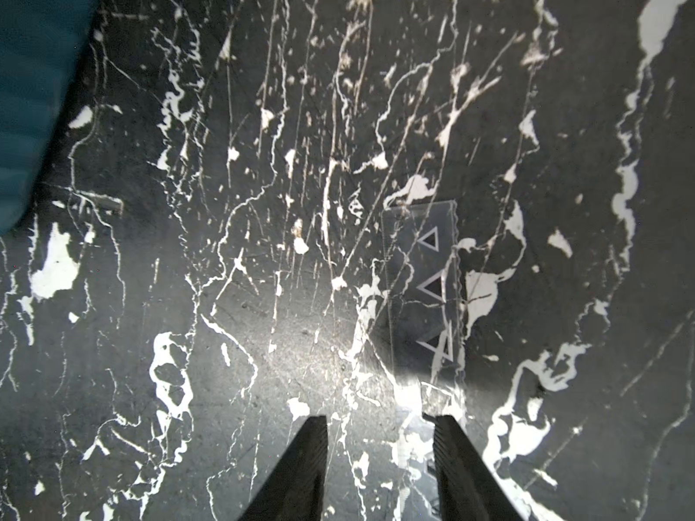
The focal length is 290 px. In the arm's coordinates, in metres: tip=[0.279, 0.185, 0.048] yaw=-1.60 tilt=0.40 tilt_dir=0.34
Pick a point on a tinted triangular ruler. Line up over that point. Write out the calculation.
Tinted triangular ruler: pixel (429, 241)
Going straight down, the gripper lands at: (405, 376)
Error right in the image: about 0.009 m
Error up in the image: about 0.057 m
Image right, in the arm's axes = (cos(yaw), sin(yaw)) = (cos(-1.60), sin(-1.60)) = (-0.029, -1.000)
Image up, in the arm's axes = (-sin(yaw), cos(yaw)) = (1.000, -0.029)
Move = error right * image right + error up * image up = 0.009 * (-0.029, -1.000) + 0.057 * (1.000, -0.029) = (0.057, -0.011) m
Target = tip + move = (0.279, 0.185) + (0.057, -0.011) = (0.336, 0.174) m
Length of the move = sqrt(0.057^2 + (-0.011)^2) = 0.058 m
Already lined up (within 0.02 m)? 0.058 >= 0.02, so no
